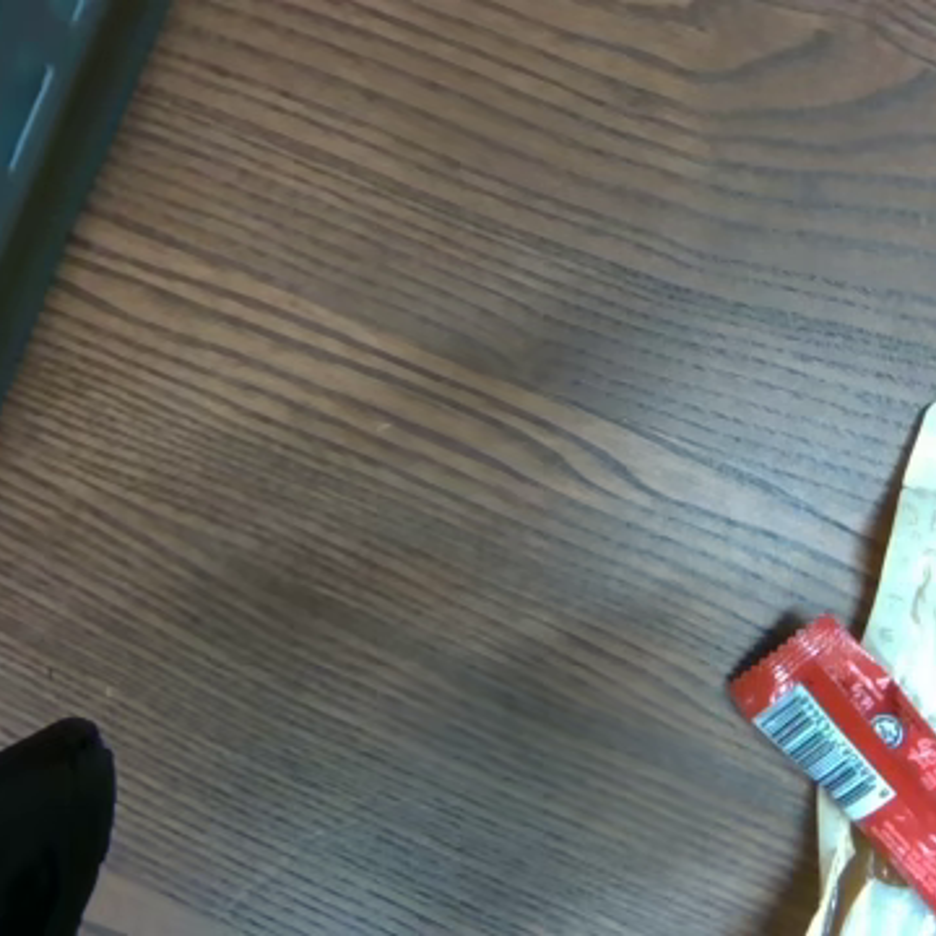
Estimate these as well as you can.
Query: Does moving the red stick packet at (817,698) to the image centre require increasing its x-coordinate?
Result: no
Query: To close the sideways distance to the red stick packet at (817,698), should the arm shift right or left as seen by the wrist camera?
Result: right
